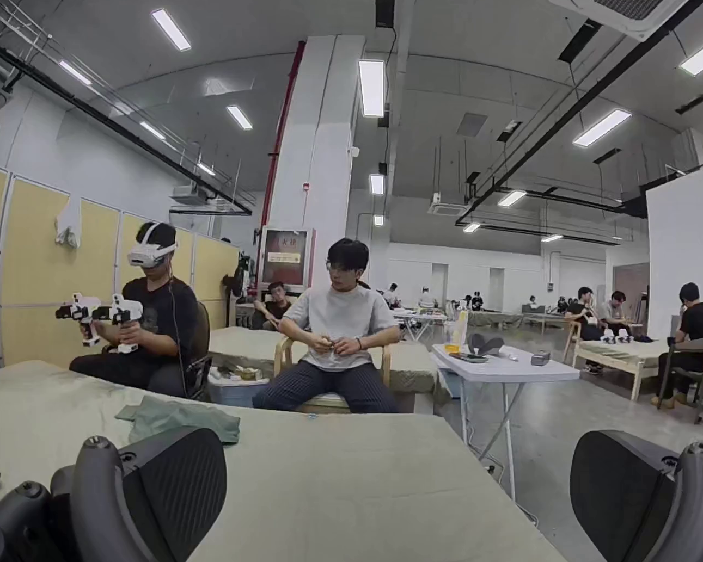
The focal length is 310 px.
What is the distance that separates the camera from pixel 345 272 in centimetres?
160.6

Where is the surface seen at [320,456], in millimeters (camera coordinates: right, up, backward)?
(-97, -472, -756)

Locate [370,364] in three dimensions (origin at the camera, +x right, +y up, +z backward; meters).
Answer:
(0.087, -0.409, -1.474)

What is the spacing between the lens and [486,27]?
138.21 inches

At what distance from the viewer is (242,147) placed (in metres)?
8.65

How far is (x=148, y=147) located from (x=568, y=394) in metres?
8.51

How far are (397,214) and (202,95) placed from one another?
6.45 m

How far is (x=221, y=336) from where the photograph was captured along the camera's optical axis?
8.284 ft

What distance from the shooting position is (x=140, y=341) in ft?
3.63

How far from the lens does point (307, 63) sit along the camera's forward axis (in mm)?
4349

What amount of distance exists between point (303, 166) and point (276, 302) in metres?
2.06

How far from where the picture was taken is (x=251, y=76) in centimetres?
520.2

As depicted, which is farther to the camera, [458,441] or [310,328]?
[310,328]

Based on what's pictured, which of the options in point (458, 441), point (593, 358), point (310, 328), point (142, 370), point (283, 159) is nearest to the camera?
point (458, 441)

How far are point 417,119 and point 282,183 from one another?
14.419 feet

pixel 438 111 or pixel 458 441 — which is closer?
pixel 458 441

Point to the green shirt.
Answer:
(173, 422)

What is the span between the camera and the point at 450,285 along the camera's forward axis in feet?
30.30
